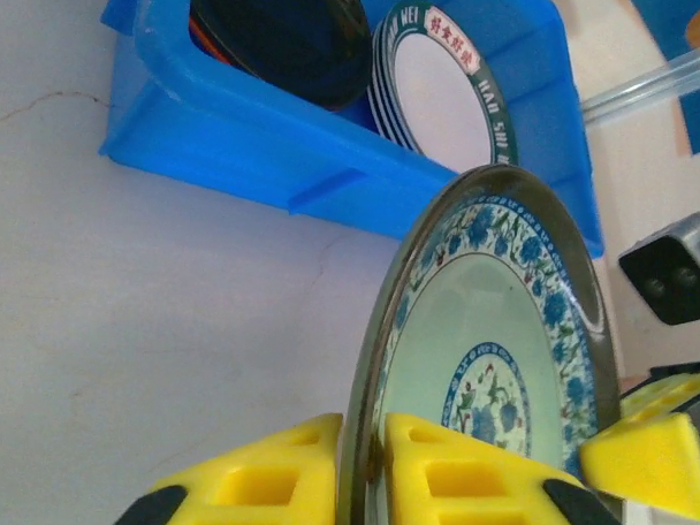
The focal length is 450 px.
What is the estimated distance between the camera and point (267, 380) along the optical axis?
238 mm

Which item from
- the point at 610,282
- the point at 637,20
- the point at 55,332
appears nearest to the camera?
the point at 55,332

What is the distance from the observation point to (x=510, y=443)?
0.15 m

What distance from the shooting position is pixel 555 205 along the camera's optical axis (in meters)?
0.15

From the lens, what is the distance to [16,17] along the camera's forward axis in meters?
0.19

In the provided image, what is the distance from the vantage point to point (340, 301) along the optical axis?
28.5cm

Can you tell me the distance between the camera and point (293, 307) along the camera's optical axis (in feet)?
0.85

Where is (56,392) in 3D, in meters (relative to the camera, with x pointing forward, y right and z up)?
(0.174, -0.113, -0.050)

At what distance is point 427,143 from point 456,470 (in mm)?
307

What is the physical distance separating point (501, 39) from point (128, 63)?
1.201 feet

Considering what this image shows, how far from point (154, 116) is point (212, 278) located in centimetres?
8.7

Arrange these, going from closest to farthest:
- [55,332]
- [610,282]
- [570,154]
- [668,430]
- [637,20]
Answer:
[668,430]
[55,332]
[570,154]
[637,20]
[610,282]

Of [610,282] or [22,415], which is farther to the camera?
[610,282]

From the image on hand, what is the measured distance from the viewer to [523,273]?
15.4cm

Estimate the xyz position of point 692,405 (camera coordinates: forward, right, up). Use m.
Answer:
(0.150, 0.117, -0.049)

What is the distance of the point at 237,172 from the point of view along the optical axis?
8.53 inches

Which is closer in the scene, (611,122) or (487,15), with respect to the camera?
(487,15)

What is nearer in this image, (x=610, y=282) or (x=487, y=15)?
(x=487, y=15)

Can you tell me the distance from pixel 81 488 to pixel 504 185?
0.19 metres

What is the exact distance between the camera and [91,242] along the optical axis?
194 mm

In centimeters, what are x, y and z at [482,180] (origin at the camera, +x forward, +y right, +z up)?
(12.1, 3.6, 2.2)

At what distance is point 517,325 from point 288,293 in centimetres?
14.0

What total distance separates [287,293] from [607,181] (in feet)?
2.23
